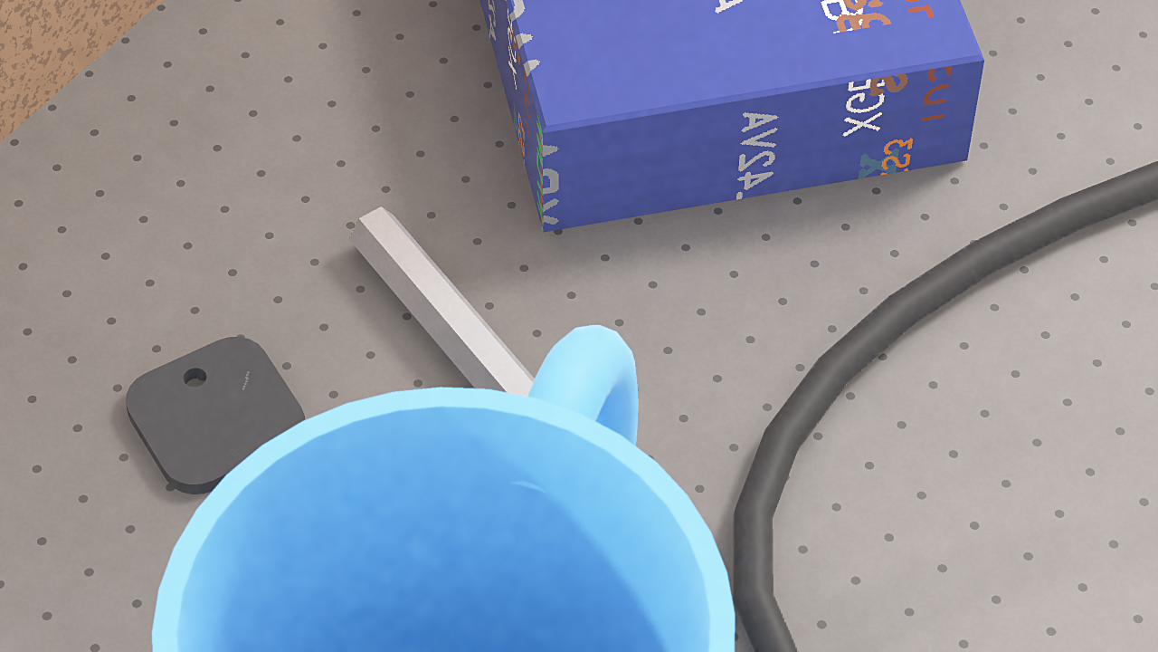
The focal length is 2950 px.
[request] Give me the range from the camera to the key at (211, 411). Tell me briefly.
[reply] I'd say 49.9 centimetres.
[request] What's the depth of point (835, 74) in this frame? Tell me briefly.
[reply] 51.1 centimetres or so.
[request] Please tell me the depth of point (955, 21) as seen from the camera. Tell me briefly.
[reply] Estimated at 51.9 centimetres.
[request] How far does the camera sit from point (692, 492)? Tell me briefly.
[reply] Point (692, 492) sits about 49.3 centimetres away.
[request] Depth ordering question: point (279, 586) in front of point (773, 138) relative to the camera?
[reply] yep
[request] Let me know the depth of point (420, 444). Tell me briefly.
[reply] The depth is 38.7 centimetres.
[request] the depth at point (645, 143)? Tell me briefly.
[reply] Somewhere near 51.2 centimetres.
